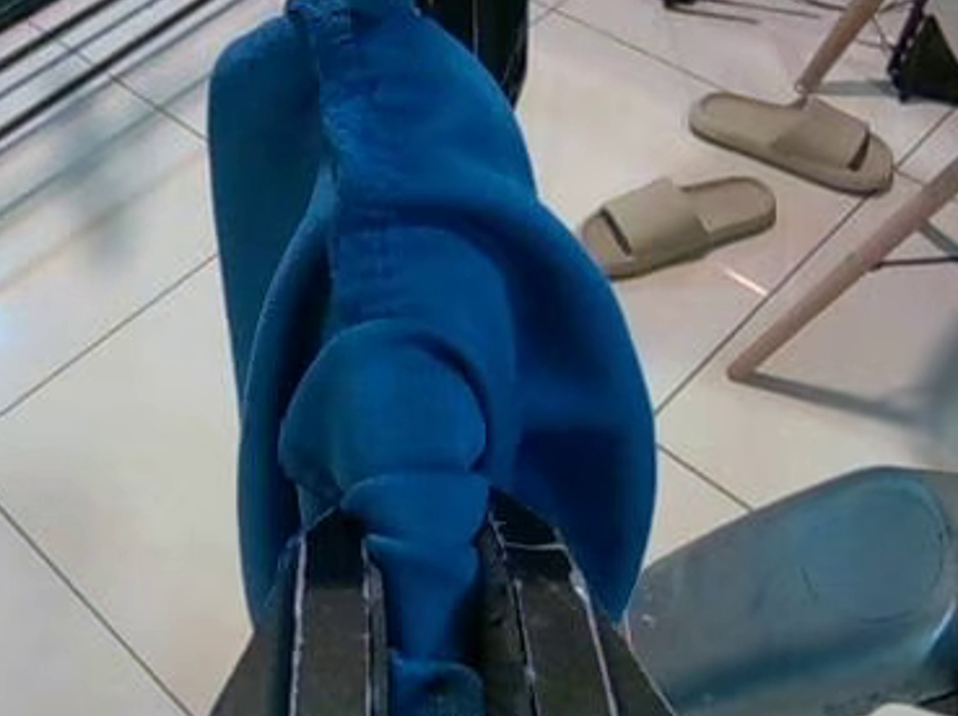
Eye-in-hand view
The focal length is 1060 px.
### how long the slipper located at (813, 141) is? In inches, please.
About 9.6 inches

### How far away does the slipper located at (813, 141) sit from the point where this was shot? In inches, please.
About 51.5 inches

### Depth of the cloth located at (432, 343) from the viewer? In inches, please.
About 4.0 inches

